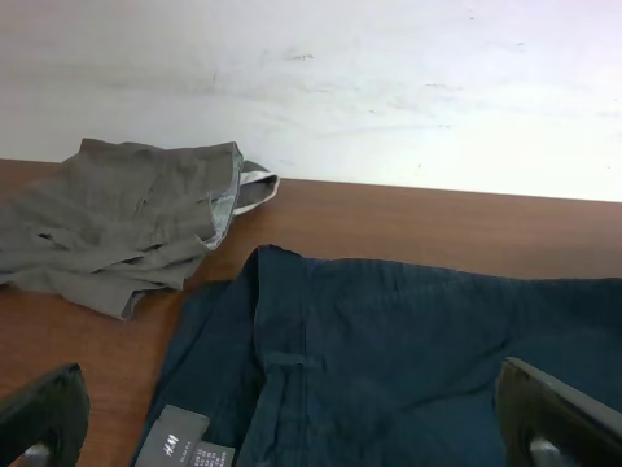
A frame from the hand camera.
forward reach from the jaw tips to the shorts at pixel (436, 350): 7.4 in.
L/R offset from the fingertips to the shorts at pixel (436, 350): 4.4 in to the right.
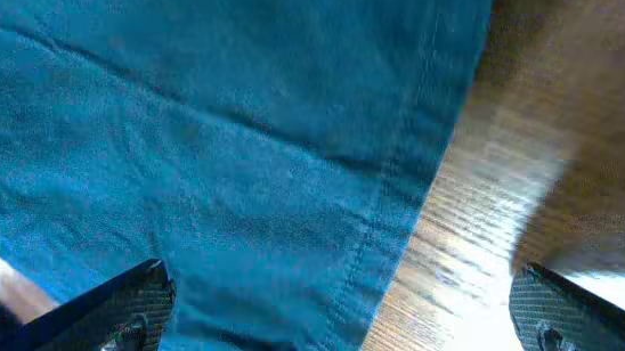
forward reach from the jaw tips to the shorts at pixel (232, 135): 1.8 in.
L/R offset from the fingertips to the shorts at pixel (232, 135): 1.5 in to the left.
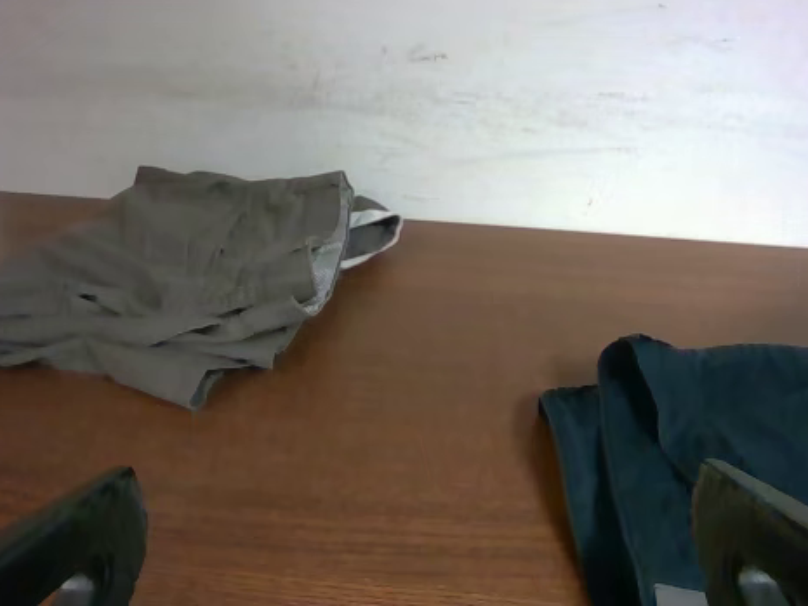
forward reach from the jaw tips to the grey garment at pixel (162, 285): 11.9 in.
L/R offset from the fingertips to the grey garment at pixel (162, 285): 7.5 in to the left.
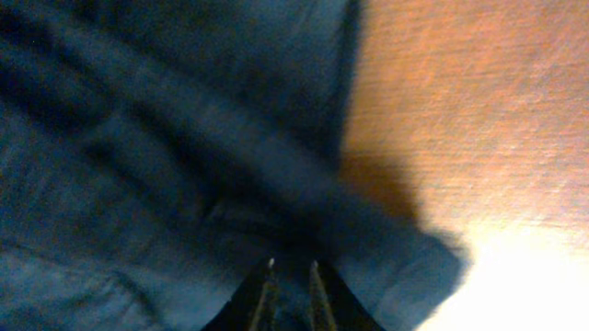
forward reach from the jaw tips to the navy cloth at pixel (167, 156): 1.7 in.
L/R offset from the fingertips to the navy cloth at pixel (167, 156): 2.1 in to the left.
